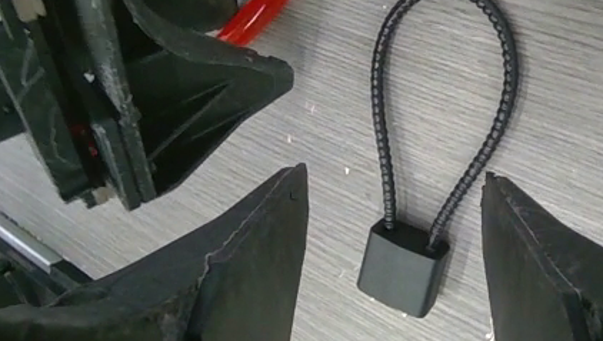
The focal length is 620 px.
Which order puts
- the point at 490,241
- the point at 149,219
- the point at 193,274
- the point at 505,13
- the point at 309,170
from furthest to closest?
1. the point at 149,219
2. the point at 309,170
3. the point at 505,13
4. the point at 490,241
5. the point at 193,274

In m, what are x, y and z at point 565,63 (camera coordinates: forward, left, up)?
(0.205, -0.093, 0.038)

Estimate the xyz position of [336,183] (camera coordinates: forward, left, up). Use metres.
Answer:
(0.293, -0.017, -0.006)

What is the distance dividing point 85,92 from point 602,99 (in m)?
0.17

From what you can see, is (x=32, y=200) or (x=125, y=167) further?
(x=32, y=200)

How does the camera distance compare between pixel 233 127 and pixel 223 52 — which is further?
pixel 233 127

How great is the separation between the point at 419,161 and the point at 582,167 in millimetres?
69

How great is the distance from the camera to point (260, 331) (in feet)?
0.35

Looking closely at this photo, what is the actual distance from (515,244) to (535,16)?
13.7cm

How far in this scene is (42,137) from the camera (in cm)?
20.3

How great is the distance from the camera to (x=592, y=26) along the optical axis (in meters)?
0.20

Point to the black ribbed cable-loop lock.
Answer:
(407, 270)

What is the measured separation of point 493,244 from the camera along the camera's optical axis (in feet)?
0.39

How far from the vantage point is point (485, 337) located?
0.27 metres

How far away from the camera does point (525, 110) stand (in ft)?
0.72

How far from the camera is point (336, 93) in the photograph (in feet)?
0.90

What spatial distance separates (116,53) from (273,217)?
91 millimetres

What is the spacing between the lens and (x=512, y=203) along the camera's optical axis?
4.44 inches
